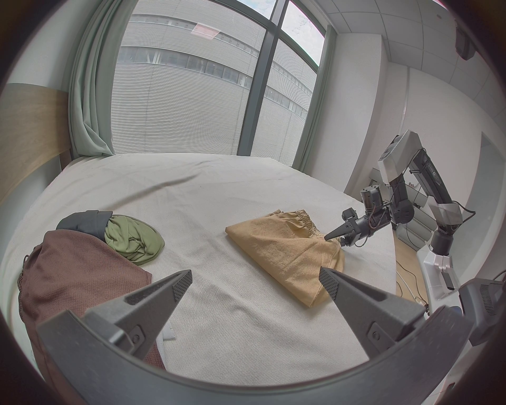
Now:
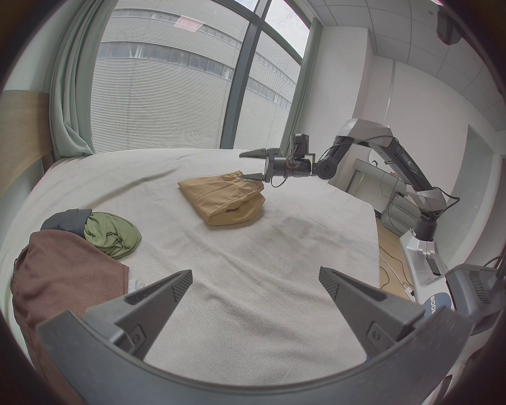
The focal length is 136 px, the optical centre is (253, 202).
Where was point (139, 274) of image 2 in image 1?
hidden
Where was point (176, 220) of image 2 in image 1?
[199, 227]
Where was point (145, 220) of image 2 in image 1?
[167, 225]
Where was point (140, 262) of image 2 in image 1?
[163, 269]
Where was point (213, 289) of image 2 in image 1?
[239, 300]
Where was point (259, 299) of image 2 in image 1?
[284, 311]
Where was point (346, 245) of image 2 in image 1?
[365, 259]
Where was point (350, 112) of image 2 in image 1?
[366, 122]
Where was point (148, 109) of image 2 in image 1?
[168, 114]
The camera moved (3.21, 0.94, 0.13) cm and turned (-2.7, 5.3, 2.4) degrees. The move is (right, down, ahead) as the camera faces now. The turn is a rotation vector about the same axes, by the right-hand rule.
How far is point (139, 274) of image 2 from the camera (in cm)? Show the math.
Match in image 1: hidden, so can't triangulate
Depth ≈ 18.1 cm
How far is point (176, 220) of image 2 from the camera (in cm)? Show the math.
Match in image 1: (199, 227)
Lens distortion: too large to triangulate
Depth ≈ 32.0 cm
